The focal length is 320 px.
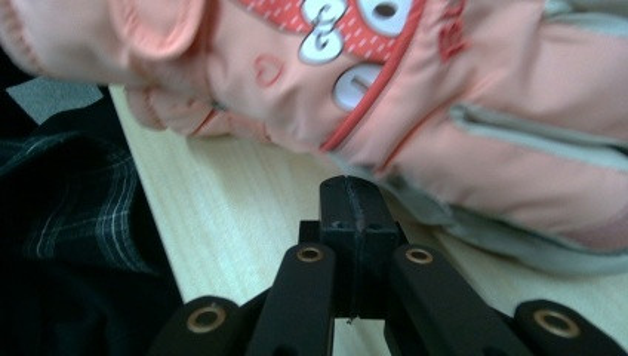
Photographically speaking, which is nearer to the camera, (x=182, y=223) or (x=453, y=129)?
(x=453, y=129)

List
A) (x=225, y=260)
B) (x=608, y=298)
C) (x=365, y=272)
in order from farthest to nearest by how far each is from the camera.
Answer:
1. (x=225, y=260)
2. (x=608, y=298)
3. (x=365, y=272)

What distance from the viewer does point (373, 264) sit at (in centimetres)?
7.6

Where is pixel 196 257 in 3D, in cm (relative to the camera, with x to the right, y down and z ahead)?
(-5.0, 3.4, 13.7)

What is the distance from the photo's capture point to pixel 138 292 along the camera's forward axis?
0.695 ft

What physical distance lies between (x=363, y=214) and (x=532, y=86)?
0.057 metres

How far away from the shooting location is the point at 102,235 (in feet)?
0.665

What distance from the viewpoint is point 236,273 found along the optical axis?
5.10 inches

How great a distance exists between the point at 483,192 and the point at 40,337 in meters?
0.243

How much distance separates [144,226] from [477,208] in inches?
7.95

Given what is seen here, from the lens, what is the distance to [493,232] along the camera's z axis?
10.8cm

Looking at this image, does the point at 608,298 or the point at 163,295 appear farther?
the point at 163,295

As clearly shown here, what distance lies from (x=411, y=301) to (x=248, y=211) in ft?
0.302

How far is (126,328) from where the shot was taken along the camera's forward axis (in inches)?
7.72

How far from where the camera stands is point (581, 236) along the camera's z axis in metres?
0.092

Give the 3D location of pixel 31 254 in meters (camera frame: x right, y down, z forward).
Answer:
(-0.178, 0.048, 0.202)

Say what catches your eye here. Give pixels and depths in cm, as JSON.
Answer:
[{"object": "plaid sleeve", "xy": [74, 223], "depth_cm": 20.7}]

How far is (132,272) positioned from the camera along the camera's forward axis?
218mm
